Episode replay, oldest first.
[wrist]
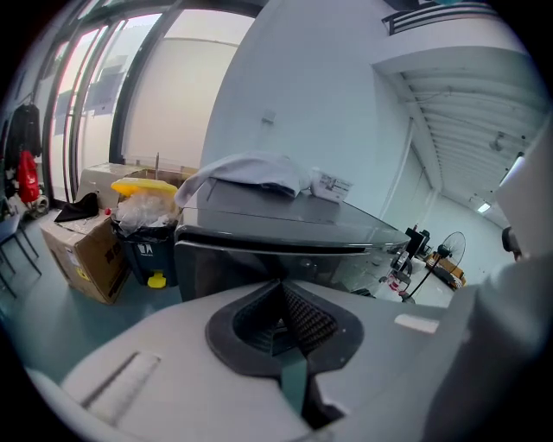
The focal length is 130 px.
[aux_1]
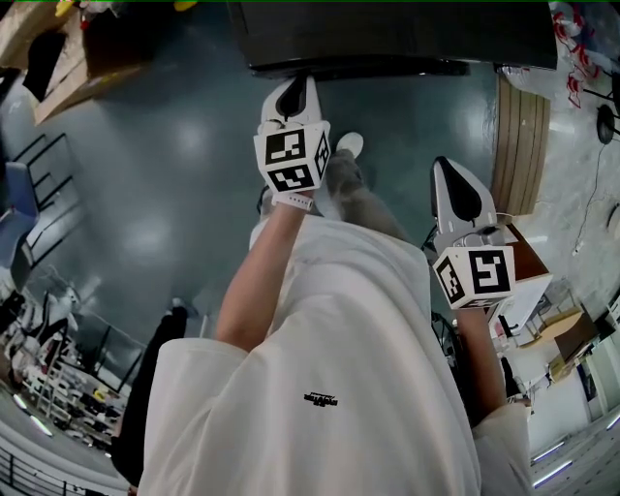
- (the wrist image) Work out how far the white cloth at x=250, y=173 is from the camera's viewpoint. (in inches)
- Measured from the camera, the white cloth at x=250, y=173 is 10.1 inches away.
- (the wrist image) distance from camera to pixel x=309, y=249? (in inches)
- The photo places pixel x=309, y=249 at a depth of 4.8 inches.
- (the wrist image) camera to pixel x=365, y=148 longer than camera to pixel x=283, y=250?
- Yes
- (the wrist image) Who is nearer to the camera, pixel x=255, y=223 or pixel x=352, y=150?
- Comparing pixel x=255, y=223 with pixel x=352, y=150, the nearer to the camera is pixel x=255, y=223.
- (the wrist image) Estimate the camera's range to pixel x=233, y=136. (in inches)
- Measured from the camera, pixel x=233, y=136 is 29.0 inches away.
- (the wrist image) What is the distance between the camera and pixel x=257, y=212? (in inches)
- The depth of pixel x=257, y=212 is 5.6 inches.
